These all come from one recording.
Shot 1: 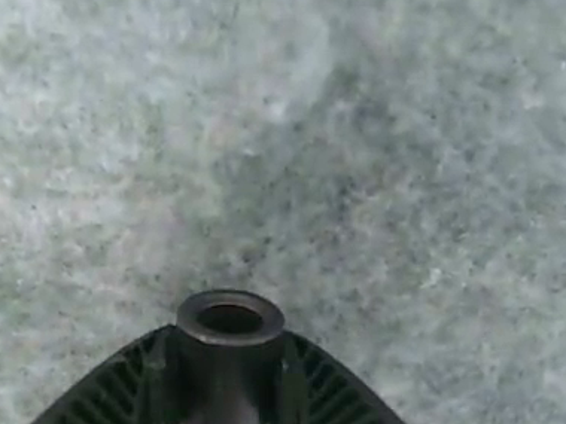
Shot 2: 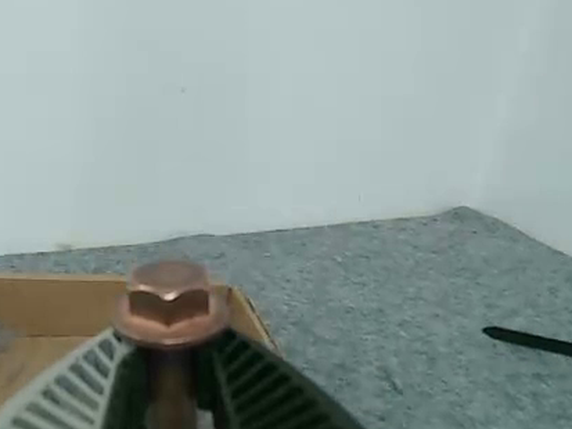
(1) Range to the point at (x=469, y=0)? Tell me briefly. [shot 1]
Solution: 0.127 m, roughly.
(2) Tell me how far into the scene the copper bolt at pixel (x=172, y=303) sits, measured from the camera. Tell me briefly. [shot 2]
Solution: The camera is 0.104 m from the copper bolt at pixel (x=172, y=303).
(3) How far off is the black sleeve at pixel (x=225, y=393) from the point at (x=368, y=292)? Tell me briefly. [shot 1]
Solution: Estimated: 0.037 m.
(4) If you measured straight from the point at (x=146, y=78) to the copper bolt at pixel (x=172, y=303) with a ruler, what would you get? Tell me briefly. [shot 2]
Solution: About 0.399 m, straight-line.
